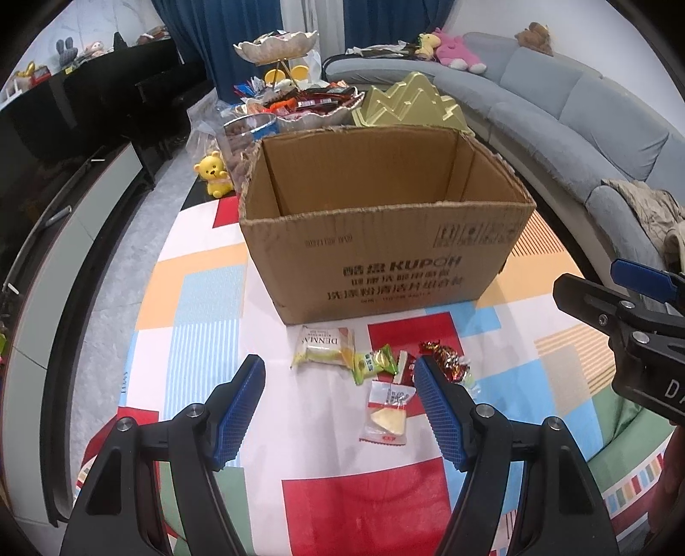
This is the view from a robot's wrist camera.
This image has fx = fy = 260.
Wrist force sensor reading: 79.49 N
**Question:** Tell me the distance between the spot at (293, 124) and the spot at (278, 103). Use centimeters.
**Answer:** The distance is about 8.9 cm.

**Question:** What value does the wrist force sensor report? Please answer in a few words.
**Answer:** 79.49 N

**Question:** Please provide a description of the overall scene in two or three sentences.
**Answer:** The view shows a living room with a table covered by a colourful patchwork-patterned cloth, on which stand an open cardboard box, several small wrapped snacks and a tiered tray filled with assorted items. A grey sofa with plush toys lies to the right, and a long low cabinet runs along the left side. Dark blue curtains hang in the background, and black gripper parts with blue pads appear in the foreground.

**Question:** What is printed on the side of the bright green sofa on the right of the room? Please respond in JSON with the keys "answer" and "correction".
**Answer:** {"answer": null, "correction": "The sofa on the right is grey rather than bright green, and no printing is visible on it."}

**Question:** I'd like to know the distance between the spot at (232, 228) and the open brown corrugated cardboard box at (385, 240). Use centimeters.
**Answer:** Best guess: 29.5 cm.

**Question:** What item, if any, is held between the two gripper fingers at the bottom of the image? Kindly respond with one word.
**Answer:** Nothing

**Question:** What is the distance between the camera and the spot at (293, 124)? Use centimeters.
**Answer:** 39.2 cm, roughly.

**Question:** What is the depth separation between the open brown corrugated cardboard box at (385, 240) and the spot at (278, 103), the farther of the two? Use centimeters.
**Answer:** Around 23.4 cm deeper.

